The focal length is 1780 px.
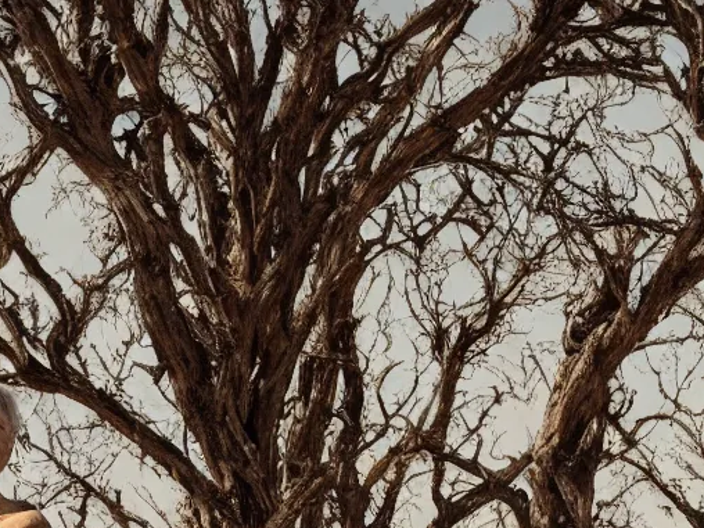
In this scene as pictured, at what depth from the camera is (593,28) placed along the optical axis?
33.3ft

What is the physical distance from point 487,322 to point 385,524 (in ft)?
4.33

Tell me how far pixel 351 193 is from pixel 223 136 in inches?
37.0

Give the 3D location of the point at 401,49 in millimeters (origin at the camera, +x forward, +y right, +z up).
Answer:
(10475, 289, 1260)

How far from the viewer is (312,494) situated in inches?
329

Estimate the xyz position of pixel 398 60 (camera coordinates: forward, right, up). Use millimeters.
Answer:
(10724, 279, 1223)

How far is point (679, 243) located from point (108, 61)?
315cm

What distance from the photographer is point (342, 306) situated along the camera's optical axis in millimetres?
10419

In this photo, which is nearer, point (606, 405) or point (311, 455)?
point (606, 405)

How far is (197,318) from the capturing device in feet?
31.8

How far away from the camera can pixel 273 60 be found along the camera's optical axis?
10236mm

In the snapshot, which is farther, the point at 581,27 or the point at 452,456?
the point at 581,27

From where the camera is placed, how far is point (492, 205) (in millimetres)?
10617

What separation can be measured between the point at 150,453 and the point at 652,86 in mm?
3592

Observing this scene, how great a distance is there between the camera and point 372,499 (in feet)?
34.2

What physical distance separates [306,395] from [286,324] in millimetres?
765

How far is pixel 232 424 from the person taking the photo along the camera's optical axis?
936 centimetres

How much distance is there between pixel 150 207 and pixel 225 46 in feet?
4.40

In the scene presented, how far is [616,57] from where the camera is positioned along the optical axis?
10438mm

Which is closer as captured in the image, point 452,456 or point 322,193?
point 452,456

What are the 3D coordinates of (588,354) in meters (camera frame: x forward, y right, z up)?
(8.57, 1.14, -0.43)
